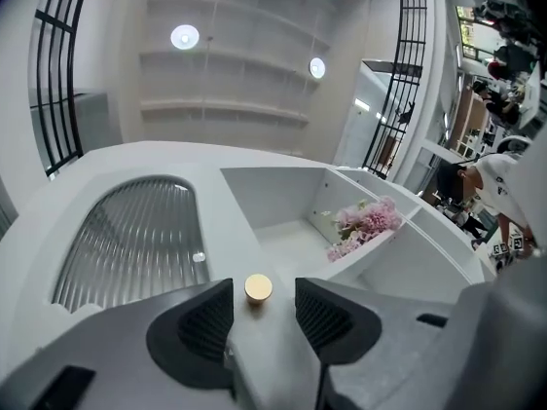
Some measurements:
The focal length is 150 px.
* **the knob grasp width (cm):** 1.7
